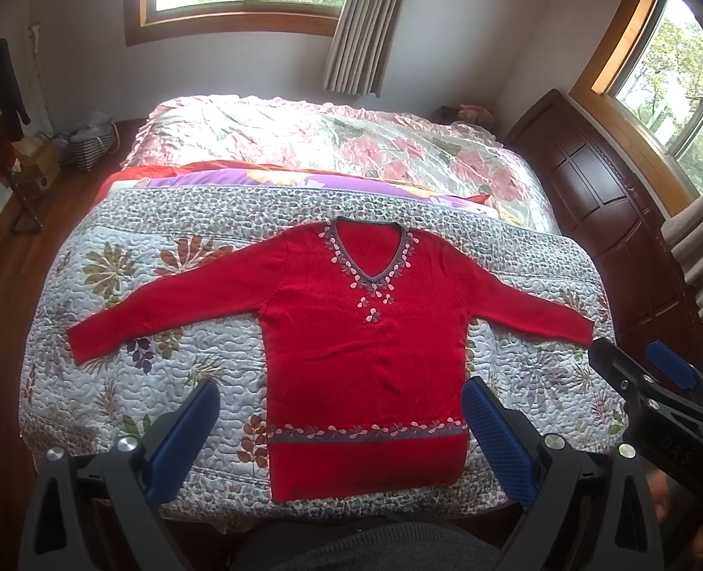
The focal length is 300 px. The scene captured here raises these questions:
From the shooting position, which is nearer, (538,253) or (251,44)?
(538,253)

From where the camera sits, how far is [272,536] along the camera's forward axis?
345mm

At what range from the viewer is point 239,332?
1.760 ft

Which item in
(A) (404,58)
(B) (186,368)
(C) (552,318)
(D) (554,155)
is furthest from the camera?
(A) (404,58)

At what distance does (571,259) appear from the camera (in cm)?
74.8

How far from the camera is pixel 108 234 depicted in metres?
0.539

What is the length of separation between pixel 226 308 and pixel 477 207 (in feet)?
2.282

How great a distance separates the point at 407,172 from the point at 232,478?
1242mm

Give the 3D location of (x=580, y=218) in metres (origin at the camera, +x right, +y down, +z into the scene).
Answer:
(1.100, -0.326, 1.095)

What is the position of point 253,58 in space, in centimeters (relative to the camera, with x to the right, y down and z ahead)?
(-61.5, -148.0, 144.8)

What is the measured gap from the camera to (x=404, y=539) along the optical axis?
22.0cm

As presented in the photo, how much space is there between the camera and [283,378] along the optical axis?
511 mm

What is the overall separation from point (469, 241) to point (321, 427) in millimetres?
559

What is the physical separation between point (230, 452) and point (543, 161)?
185.0 centimetres

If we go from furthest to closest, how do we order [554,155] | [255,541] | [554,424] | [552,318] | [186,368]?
[554,155], [552,318], [554,424], [186,368], [255,541]

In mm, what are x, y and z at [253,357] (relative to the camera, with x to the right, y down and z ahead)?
(-181, 132, 520)

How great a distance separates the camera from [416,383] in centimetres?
55.1

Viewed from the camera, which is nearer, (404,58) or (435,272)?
(435,272)

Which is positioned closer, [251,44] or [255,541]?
[255,541]

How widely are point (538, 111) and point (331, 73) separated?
1.299 meters

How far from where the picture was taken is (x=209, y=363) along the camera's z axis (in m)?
0.496

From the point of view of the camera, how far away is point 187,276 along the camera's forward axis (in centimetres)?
55.1

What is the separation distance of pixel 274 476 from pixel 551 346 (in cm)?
72.3
